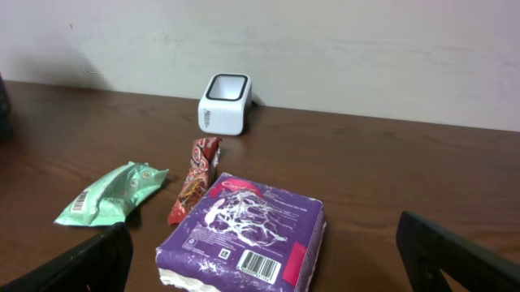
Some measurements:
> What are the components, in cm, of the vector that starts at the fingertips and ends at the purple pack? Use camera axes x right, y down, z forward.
[-1.4, 5.0, 12.5]
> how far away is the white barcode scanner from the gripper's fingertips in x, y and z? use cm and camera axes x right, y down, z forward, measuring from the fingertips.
[-5.8, -10.7, 37.1]
